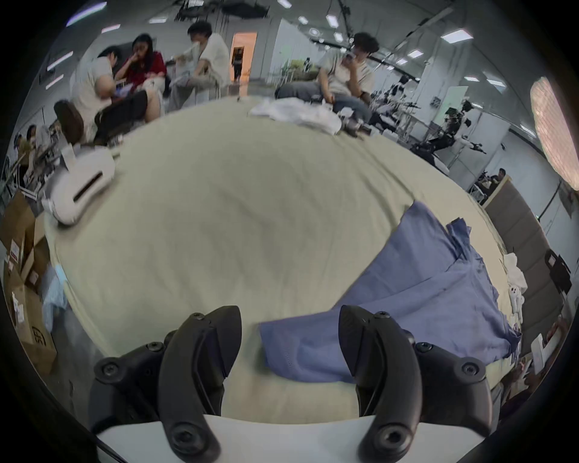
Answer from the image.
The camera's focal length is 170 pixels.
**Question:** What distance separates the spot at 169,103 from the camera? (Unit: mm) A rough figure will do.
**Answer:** 1114 mm

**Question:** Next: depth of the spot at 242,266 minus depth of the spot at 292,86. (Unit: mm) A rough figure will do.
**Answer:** -605 mm

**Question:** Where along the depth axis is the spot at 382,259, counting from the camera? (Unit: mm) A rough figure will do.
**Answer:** 219 mm

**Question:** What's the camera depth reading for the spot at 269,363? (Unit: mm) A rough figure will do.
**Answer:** 119 mm

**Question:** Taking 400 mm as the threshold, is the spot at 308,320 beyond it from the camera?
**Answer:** No

